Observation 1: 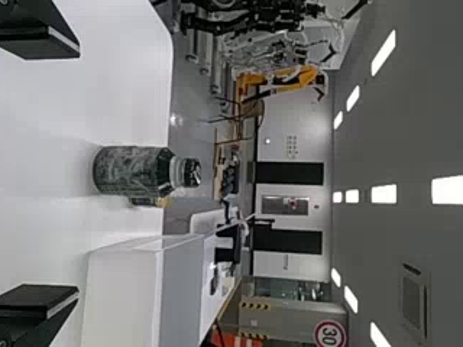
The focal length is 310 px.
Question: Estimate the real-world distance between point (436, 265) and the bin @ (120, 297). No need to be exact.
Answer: Around 3.83 meters.

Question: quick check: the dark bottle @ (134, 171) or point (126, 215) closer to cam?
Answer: The dark bottle @ (134, 171).

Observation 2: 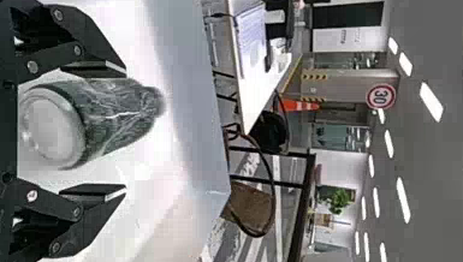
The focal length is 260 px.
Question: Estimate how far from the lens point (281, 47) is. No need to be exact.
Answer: Around 1.58 meters.

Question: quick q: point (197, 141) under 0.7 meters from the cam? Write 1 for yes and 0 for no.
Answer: 1

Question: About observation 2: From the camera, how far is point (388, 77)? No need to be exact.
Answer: Around 6.66 meters.

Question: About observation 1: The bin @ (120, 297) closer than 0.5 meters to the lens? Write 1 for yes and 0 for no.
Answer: 1

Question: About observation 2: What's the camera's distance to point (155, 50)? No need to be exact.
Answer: Around 0.36 meters.

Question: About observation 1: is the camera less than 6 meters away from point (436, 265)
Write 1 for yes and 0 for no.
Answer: 1

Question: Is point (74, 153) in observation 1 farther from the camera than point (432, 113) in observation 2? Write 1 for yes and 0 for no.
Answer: 0

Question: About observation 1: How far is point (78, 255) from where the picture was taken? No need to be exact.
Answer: Around 0.37 meters.

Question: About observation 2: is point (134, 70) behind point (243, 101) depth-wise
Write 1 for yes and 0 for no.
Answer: 0

